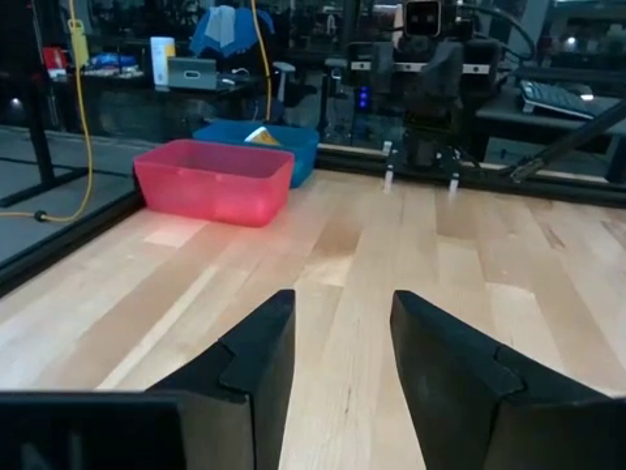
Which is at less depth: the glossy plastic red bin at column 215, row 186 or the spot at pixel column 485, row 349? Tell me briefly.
That would be the spot at pixel column 485, row 349.

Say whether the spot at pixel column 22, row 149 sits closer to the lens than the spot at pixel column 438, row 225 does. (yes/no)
no

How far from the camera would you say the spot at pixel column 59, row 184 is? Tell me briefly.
Estimated at 2.73 m.

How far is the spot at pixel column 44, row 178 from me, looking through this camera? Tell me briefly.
Roughly 2.73 m.

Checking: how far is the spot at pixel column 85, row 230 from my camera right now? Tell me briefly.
Its depth is about 0.47 m.

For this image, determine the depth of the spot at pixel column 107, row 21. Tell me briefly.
Depth: 3.00 m.

